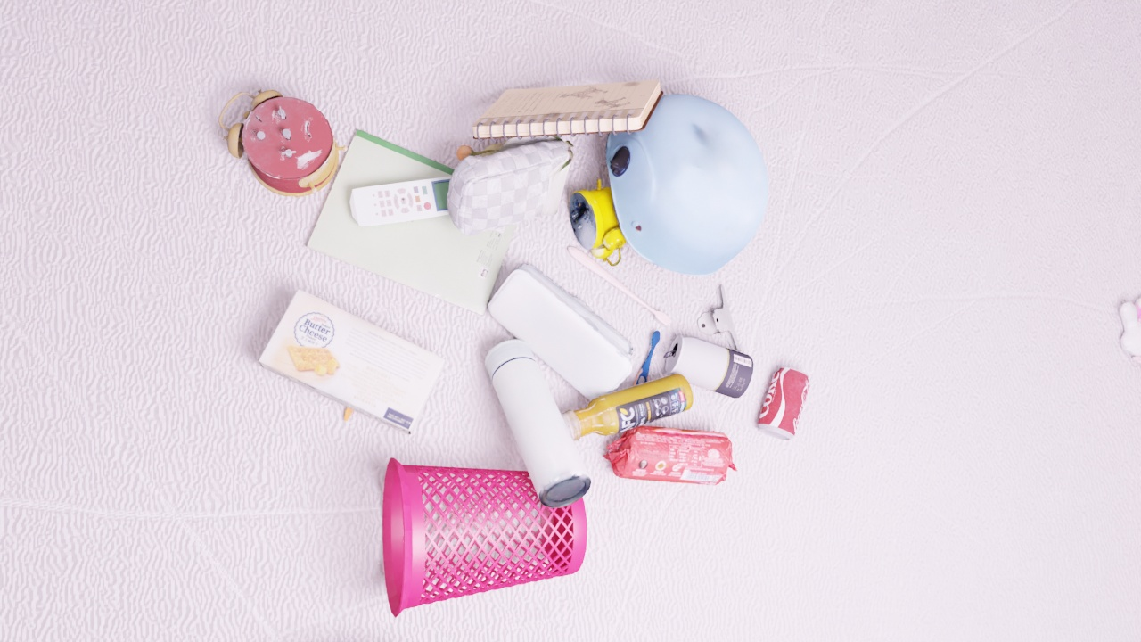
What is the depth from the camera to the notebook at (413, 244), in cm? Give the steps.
Opposite edges: (330, 187), (504, 258)
Real span across the line of sight: about 25.7 cm
Span in the image = sqrt((504 - 330)^2 + (258 - 187)^2) = 188 px
Focal length: about 820 px
Distance from the camera = focal length * real span / span in the image = 820 * 25.7 / 188 = 112.1 cm
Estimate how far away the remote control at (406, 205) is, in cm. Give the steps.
Opposite edges: (349, 208), (447, 196)
Real span across the line of sight: about 13.3 cm
Span in the image = sqrt((447 - 349)^2 + (208 - 196)^2) = 99 px
Distance from the camera = focal length * real span / span in the image = 820 * 13.3 / 99 = 110.2 cm
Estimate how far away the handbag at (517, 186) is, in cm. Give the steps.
Opposite edges: (447, 200), (567, 172)
Real span across the line of sight: about 16.4 cm
Span in the image = sqrt((567 - 447)^2 + (200 - 172)^2) = 123 px
Distance from the camera = focal length * real span / span in the image = 820 * 16.4 / 123 = 109.3 cm
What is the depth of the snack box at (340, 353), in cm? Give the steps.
Opposite edges: (276, 325), (428, 398)
Real span across the line of sight: about 21.5 cm
Span in the image = sqrt((428 - 276)^2 + (398 - 325)^2) = 169 px
Distance from the camera = focal length * real span / span in the image = 820 * 21.5 / 169 = 104.3 cm
